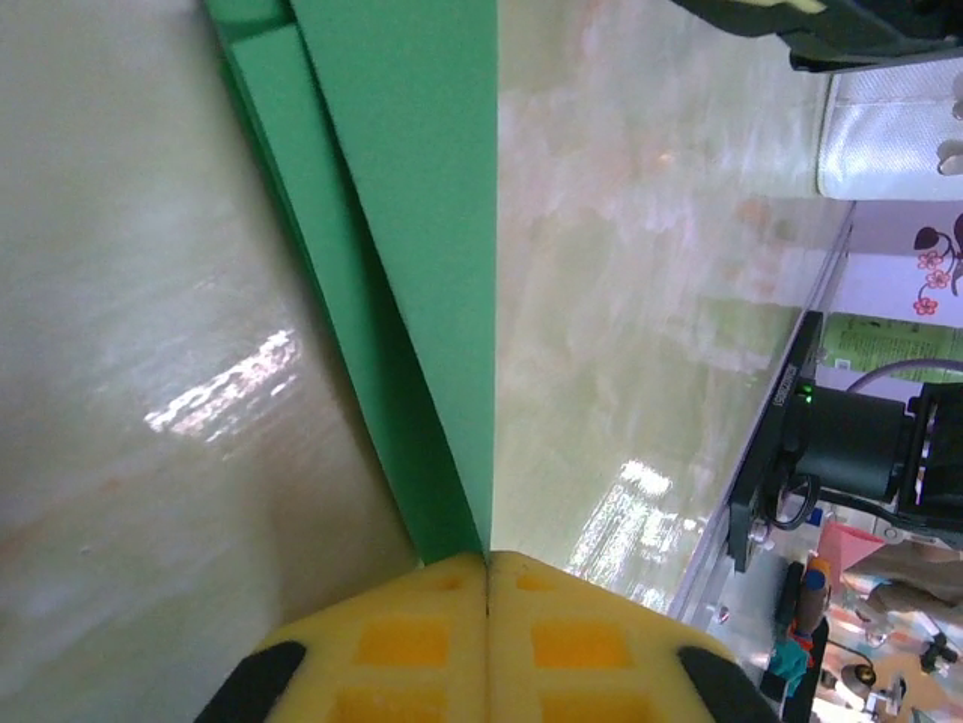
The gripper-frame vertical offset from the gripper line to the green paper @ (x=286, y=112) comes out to 66 mm up.
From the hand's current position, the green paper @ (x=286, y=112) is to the left.
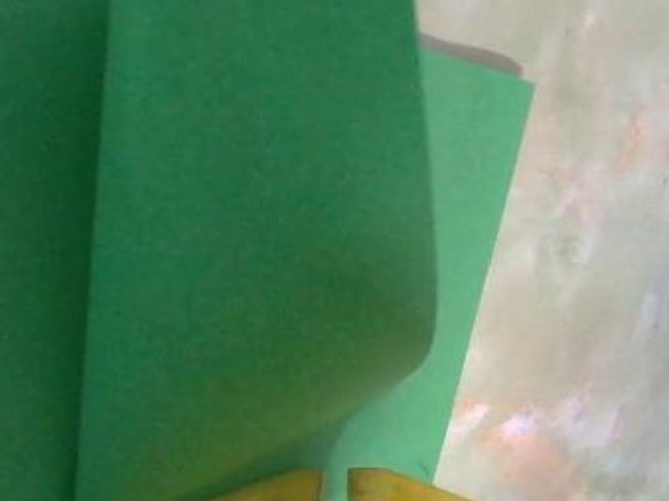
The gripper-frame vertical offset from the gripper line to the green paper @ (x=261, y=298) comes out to 32 mm up.
